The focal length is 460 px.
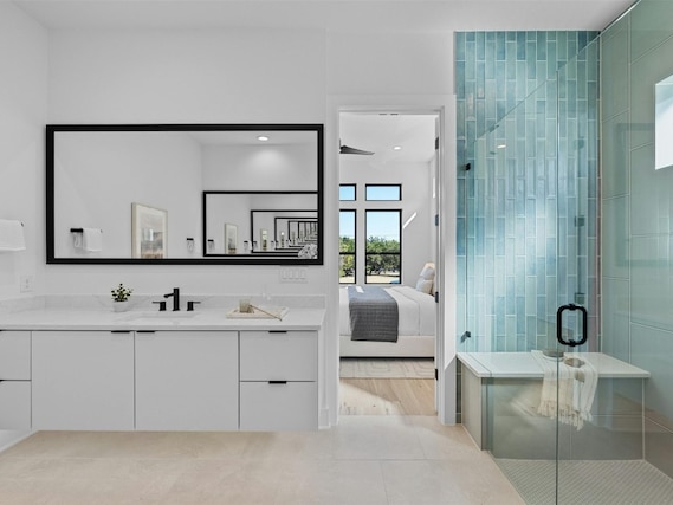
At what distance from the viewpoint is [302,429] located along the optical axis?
2.36 metres

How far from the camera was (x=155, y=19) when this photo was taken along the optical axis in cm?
293

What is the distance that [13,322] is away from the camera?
2.40m

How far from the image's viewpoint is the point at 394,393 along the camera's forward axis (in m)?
3.75

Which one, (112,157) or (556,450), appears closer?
(556,450)

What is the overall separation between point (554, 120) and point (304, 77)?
1673 mm

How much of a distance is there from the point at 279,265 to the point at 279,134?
87 centimetres

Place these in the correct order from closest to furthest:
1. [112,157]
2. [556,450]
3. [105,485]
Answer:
[556,450], [105,485], [112,157]

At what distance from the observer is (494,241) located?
109 inches

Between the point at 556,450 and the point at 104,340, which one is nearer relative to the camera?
the point at 556,450

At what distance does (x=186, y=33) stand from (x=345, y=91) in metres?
1.11

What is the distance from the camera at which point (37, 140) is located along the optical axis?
299 cm

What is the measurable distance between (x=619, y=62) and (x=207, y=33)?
246 centimetres

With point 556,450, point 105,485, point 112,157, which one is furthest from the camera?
point 112,157

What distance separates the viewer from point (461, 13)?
2.84 m

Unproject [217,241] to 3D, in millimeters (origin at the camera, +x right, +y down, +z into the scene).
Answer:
(-798, -71, 3095)

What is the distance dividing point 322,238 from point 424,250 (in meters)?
5.02

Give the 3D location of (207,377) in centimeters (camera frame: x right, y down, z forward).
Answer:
(-66, 64, 236)

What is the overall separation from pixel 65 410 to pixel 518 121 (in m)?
2.77

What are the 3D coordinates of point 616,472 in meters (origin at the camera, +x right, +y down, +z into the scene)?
(0.96, 0.75, 1.58)

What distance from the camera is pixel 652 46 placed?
4.71 feet

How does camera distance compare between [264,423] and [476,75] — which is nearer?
[264,423]

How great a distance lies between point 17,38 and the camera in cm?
280
